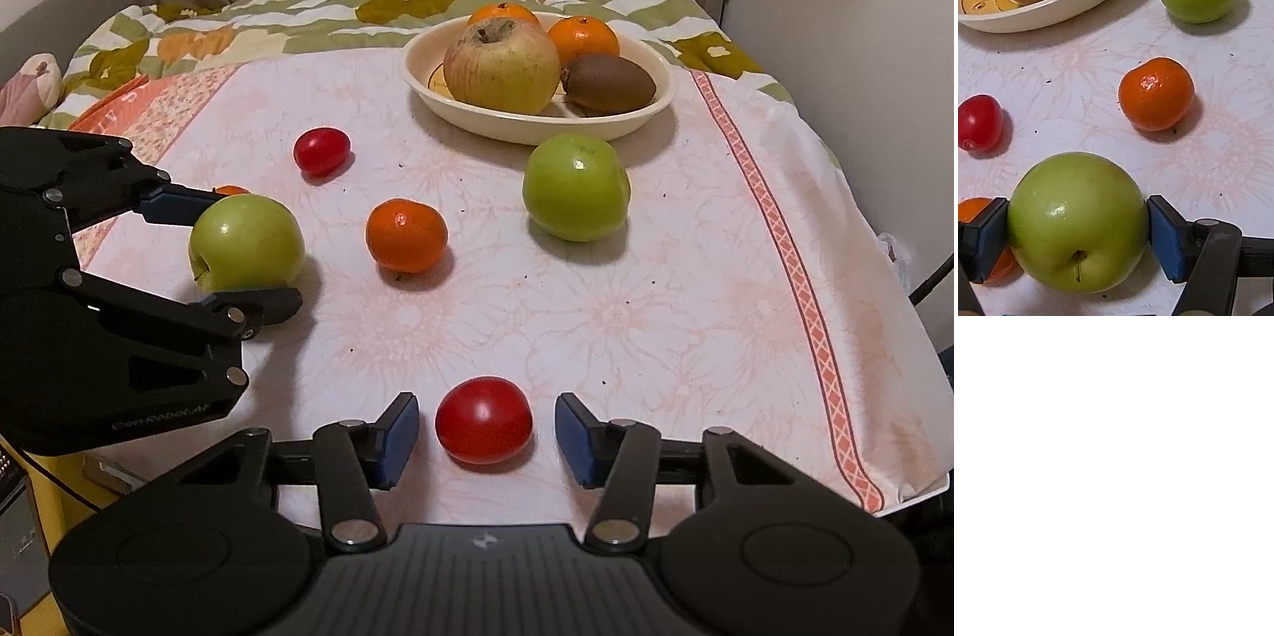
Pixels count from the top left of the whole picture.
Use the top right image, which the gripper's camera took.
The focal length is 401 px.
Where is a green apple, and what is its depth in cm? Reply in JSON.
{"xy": [1077, 223], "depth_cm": 12.2}
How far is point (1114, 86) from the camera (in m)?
0.226
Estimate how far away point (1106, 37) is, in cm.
25.2
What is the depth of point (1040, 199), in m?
0.127
